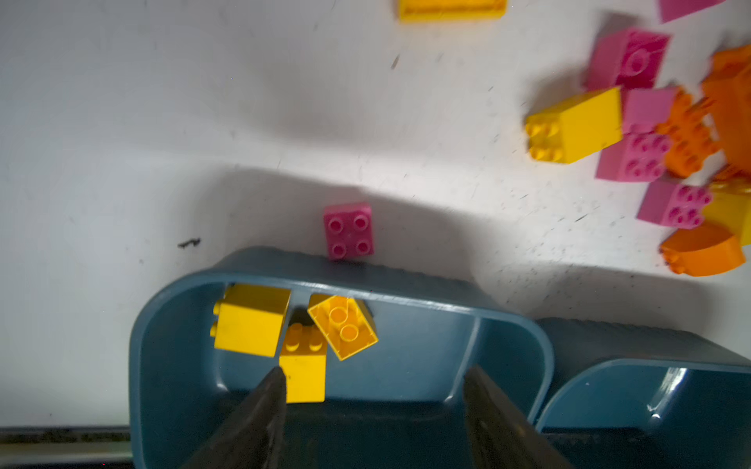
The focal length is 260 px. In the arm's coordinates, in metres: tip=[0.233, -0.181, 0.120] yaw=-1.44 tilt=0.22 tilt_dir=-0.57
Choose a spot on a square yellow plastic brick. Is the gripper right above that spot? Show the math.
Square yellow plastic brick: pixel (342, 318)
Spot straight below the gripper: (352, 271)
Offset right in the image ≈ -0.008 m
Offset up in the image ≈ -0.036 m
Image right, in the arm's axes = (cos(yaw), sin(yaw)) = (cos(-1.44), sin(-1.44)) = (0.130, -0.991)
Image up, in the arm's axes = (-sin(yaw), cos(yaw)) = (0.991, 0.130)
Move = offset right * image right + offset up * image up = -0.008 * (0.130, -0.991) + (-0.036) * (0.991, 0.130) = (-0.037, 0.003) m
Target = tip + move = (0.233, -0.181) + (-0.037, 0.003) = (0.196, -0.178) m
Length of the move = sqrt((-0.037)^2 + 0.003^2) = 0.037 m
Lined up (within 0.02 m)? 0.037 >= 0.02, so no
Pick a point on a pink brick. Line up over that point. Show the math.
Pink brick: pixel (348, 225)
Spot straight below the gripper: (352, 271)
Offset right in the image ≈ -0.002 m
Offset up in the image ≈ 0.026 m
Image right, in the arm's axes = (cos(yaw), sin(yaw)) = (cos(-1.44), sin(-1.44)) = (0.130, -0.991)
Image up, in the arm's axes = (-sin(yaw), cos(yaw)) = (0.991, 0.130)
Move = offset right * image right + offset up * image up = -0.002 * (0.130, -0.991) + 0.026 * (0.991, 0.130) = (0.026, 0.005) m
Target = tip + move = (0.233, -0.181) + (0.026, 0.005) = (0.259, -0.176) m
Length of the move = sqrt(0.026^2 + 0.005^2) = 0.026 m
Lined up before moving (within 0.02 m)? 0.026 >= 0.02, so no
